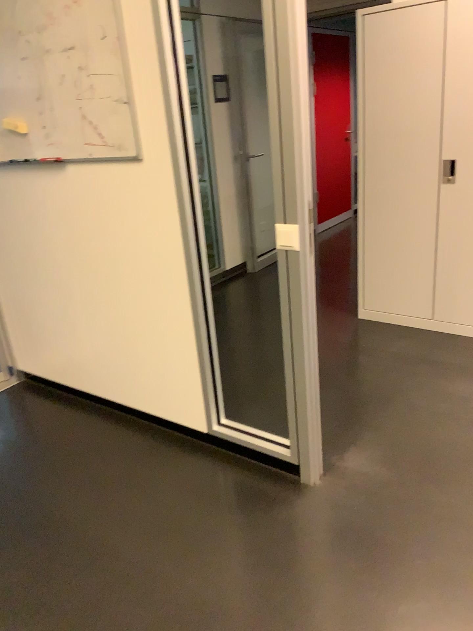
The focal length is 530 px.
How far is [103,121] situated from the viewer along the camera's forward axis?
2.05 metres

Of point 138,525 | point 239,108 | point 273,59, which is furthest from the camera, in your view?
point 239,108

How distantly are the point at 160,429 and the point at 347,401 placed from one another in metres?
0.94

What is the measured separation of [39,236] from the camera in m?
2.68

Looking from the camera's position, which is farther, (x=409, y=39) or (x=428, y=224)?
(x=428, y=224)

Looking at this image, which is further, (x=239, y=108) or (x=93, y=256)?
(x=239, y=108)

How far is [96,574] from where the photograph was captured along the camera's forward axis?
1.79 metres

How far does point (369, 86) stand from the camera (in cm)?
307

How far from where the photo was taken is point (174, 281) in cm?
215

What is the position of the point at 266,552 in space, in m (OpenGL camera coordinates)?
(0.11, -0.84, -1.80)

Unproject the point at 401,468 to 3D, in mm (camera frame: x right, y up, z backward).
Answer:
(678, -652, -2145)

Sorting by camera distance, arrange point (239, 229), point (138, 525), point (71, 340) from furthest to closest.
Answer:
1. point (239, 229)
2. point (71, 340)
3. point (138, 525)

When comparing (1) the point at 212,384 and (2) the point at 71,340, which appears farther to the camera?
(2) the point at 71,340

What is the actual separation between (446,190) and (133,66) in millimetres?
1982

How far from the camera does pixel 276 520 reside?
6.36 feet

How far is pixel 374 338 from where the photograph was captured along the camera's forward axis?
3332mm

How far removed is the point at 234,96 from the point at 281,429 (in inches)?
124

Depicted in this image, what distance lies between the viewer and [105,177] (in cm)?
222

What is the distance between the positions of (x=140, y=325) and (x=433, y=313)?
1932mm

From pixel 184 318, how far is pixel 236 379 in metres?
0.88

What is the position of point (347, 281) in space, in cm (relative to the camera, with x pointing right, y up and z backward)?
(95, 23, -448)

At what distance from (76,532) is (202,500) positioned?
48 cm

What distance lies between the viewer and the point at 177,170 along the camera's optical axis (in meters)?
2.00
